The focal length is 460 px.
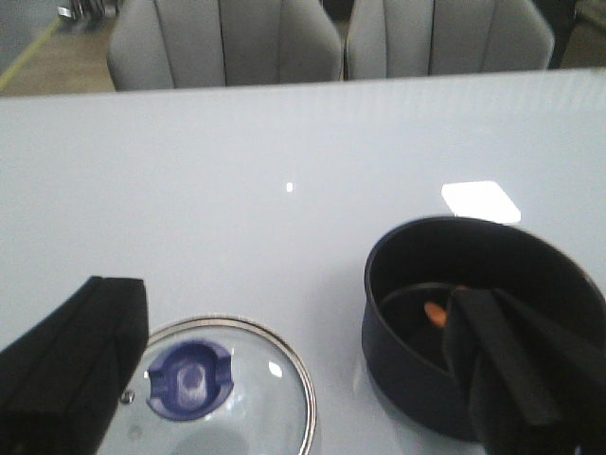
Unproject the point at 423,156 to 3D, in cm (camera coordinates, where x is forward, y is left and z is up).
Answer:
(64.7, -16.7, 6.9)

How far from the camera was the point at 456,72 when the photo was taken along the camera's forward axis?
1157mm

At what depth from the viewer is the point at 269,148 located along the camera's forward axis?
65.8 cm

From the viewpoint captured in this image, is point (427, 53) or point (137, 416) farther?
point (427, 53)

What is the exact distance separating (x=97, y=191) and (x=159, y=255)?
0.15 m

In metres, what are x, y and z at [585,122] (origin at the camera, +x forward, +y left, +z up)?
(0.739, -0.445, 0.132)

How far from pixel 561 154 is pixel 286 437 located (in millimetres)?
553

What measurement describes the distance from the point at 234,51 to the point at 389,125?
0.50 meters

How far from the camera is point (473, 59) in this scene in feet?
3.73

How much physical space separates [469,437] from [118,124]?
607 mm

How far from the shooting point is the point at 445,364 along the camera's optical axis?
1.249 feet

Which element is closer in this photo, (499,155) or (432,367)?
(432,367)

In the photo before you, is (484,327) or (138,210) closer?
(484,327)

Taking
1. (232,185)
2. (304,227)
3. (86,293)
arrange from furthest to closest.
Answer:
(232,185) → (304,227) → (86,293)

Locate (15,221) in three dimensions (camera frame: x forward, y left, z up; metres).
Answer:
(0.520, 0.320, -0.017)

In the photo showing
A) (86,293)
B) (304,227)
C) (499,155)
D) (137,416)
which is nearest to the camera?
(86,293)

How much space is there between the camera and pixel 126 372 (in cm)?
8.9

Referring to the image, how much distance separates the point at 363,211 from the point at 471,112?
0.33 m

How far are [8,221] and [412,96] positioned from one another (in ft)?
2.05

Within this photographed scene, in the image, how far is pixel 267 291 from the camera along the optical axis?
0.44 m

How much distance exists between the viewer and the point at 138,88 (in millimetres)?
940

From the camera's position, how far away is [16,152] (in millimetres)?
628

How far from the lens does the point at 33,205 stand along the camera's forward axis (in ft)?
1.78
